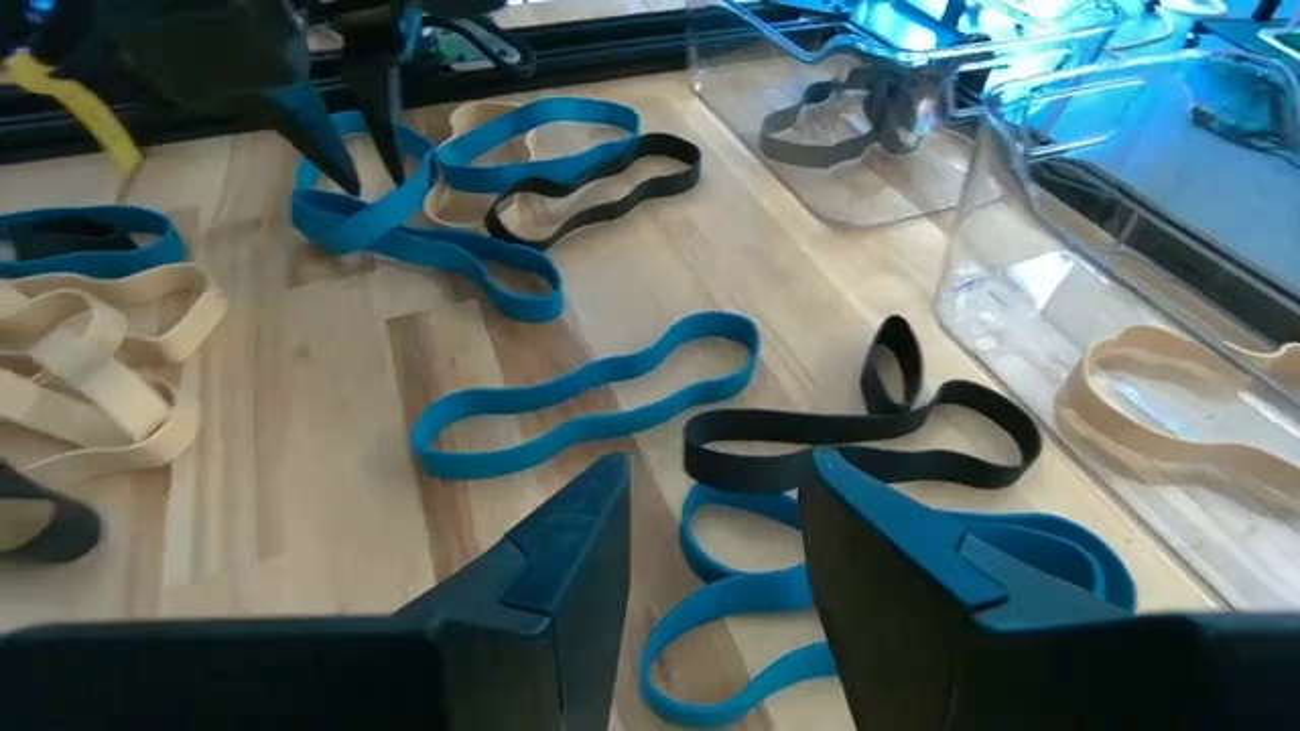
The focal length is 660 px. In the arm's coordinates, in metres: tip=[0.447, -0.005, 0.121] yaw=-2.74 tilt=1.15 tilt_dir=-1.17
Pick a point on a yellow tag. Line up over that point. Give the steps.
Yellow tag: at (29, 72)
Where the gripper would land: (690, 716)
Offset right in the image ≈ -0.241 m
Offset up in the image ≈ 0.177 m
Image right, in the arm's axes = (cos(yaw), sin(yaw)) = (cos(-2.74), sin(-2.74)) = (-0.920, -0.391)
Image up, in the arm's axes = (-sin(yaw), cos(yaw)) = (0.391, -0.920)
Move = offset right × image right + offset up × image up = -0.241 × (-0.920, -0.391) + 0.177 × (0.391, -0.920) = (0.291, -0.069) m
Goal = tip + move = (0.447, -0.005) + (0.291, -0.069) = (0.738, -0.074) m
Length of the move = √(0.291² + (-0.069)²) = 0.299 m
Lined up before the move (within 0.02 m)? 0.299 ≥ 0.02, so no
